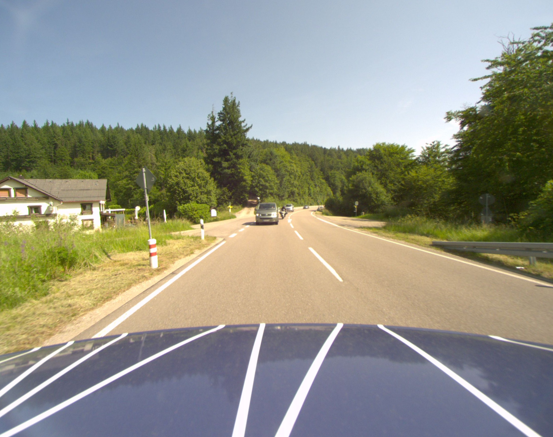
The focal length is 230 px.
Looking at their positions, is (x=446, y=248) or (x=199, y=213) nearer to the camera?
(x=446, y=248)

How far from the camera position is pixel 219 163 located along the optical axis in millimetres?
66971

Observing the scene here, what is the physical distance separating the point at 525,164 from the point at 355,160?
160ft

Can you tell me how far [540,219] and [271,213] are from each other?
1509 centimetres

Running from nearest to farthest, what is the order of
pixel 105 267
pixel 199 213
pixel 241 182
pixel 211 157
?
pixel 105 267, pixel 199 213, pixel 241 182, pixel 211 157

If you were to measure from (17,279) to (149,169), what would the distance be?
72.8 metres

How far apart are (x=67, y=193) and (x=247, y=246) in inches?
1622

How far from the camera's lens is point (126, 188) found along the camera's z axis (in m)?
75.9

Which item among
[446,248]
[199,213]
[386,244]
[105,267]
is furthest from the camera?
[199,213]

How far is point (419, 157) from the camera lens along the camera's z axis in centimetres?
5197

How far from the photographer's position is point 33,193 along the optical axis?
32226 mm

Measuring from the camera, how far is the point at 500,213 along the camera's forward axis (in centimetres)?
2257

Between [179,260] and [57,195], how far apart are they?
136 feet

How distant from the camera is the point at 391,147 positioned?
5387 cm

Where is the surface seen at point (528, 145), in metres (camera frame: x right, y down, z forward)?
(14.37, -4.19, 13.83)

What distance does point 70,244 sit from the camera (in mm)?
5860

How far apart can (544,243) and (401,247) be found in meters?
3.68

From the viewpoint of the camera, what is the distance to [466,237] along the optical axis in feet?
30.5

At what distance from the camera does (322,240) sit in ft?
36.1

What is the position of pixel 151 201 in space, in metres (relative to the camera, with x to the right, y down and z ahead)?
(-33.47, -4.44, 59.04)

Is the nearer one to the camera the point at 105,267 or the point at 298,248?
the point at 105,267

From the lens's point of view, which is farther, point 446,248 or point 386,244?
point 386,244

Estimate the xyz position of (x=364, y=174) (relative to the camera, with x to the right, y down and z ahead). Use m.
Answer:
(16.39, -8.35, 43.79)
